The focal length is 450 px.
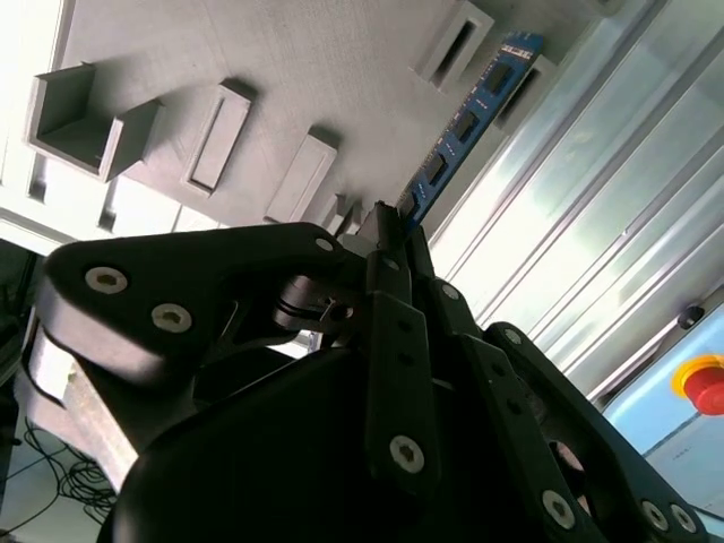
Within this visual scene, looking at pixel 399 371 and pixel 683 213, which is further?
pixel 683 213

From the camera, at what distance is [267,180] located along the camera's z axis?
0.244m

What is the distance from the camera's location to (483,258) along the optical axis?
276 millimetres

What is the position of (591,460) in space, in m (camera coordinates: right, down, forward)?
(0.049, 0.041, 0.095)

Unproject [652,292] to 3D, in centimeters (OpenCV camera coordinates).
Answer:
(18.9, 1.6, 28.8)

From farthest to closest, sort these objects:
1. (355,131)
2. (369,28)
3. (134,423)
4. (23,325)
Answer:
1. (23,325)
2. (355,131)
3. (369,28)
4. (134,423)

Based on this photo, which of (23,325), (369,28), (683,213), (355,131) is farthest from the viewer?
(23,325)

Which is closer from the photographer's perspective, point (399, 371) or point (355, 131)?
point (399, 371)

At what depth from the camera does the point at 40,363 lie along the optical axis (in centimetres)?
7.7

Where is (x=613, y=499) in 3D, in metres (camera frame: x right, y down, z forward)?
(0.049, 0.045, 0.086)

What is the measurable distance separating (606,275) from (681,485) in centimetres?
19.8

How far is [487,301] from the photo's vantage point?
293 millimetres

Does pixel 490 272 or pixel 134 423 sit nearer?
pixel 134 423

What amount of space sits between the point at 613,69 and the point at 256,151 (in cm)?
18.5

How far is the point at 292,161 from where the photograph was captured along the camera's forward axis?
9.05 inches

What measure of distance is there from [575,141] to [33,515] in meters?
2.033

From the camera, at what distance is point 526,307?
0.295 metres

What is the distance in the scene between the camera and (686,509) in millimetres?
87

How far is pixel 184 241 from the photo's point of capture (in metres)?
0.093

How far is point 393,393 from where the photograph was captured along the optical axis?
0.251 feet

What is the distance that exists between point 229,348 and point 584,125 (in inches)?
8.68

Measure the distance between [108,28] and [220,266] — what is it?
0.183 metres

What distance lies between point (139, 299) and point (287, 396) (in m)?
0.030
